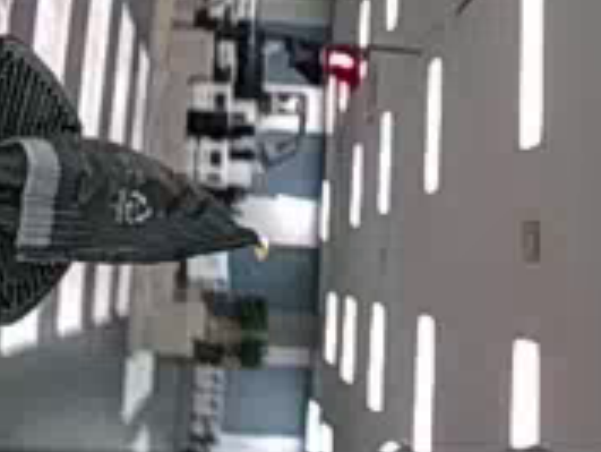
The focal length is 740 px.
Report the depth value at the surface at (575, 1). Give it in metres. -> 3.8
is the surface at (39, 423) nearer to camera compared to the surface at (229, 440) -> yes
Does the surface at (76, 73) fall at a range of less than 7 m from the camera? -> yes
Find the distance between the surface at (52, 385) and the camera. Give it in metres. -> 3.9
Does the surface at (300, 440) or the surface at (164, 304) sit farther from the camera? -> surface at (300, 440)
